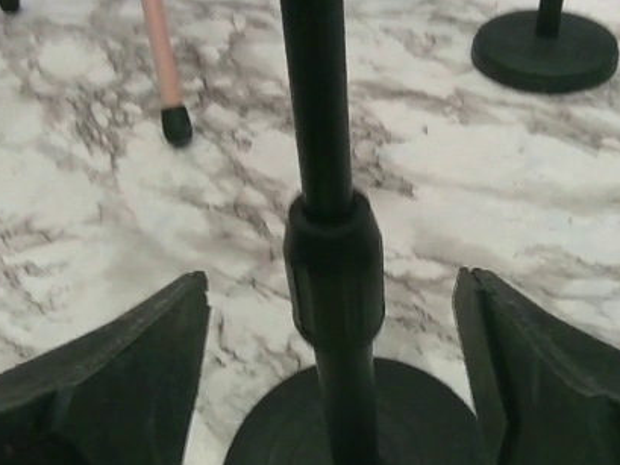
pixel (560, 65) z-depth: 408 millimeters
pixel (25, 382) z-depth: 86 millimeters
pixel (59, 179) z-depth: 410 millimeters
pixel (413, 141) z-depth: 391 millimeters
